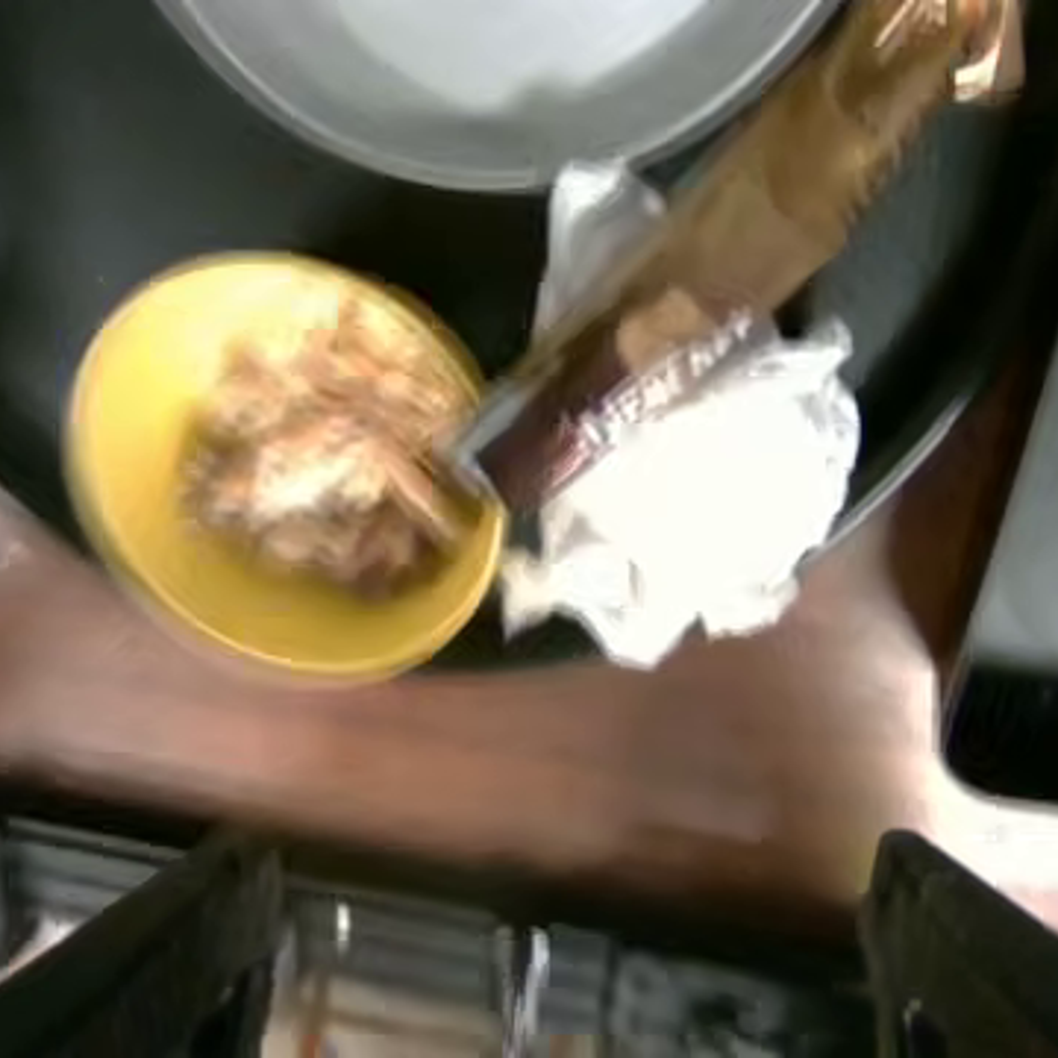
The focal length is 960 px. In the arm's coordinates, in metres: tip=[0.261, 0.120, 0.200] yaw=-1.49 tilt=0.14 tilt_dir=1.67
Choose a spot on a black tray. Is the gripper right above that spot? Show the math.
Black tray: pixel (7, 151)
Spot straight below the gripper: (652, 425)
Gap right in the picture ≈ -0.193 m
Gap up in the picture ≈ 0.054 m
Picture right, in the arm's axes = (cos(yaw), sin(yaw)) = (cos(-1.49), sin(-1.49)) = (0.081, -0.997)
Picture up, in the arm's axes = (-sin(yaw), cos(yaw)) = (0.997, 0.081)
Move = gap right · picture right + gap up · picture up = -0.193 · (0.081, -0.997) + 0.054 · (0.997, 0.081) = (0.038, 0.197) m
Goal = tip + move = (0.261, 0.120) + (0.038, 0.197) = (0.299, 0.317) m
Distance to move = √(0.038² + 0.197²) = 0.201 m
Lined up (within 0.02 m)? 0.201 ≥ 0.02, so no
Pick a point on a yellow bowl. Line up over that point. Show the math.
Yellow bowl: pixel (283, 618)
Spot straight below the gripper: (652, 425)
Gap right in the picture ≈ -0.109 m
Gap up in the picture ≈ -0.075 m
Picture right, in the arm's axes = (cos(yaw), sin(yaw)) = (cos(-1.49), sin(-1.49)) = (0.081, -0.997)
Picture up, in the arm's axes = (-sin(yaw), cos(yaw)) = (0.997, 0.081)
Move = gap right · picture right + gap up · picture up = -0.109 · (0.081, -0.997) + (-0.075) · (0.997, 0.081) = (-0.084, 0.103) m
Goal = tip + move = (0.261, 0.120) + (-0.084, 0.103) = (0.177, 0.223) m
Distance to move = √((-0.084)² + 0.103²) = 0.133 m
Lined up before the move (within 0.02 m)? 0.133 ≥ 0.02, so no
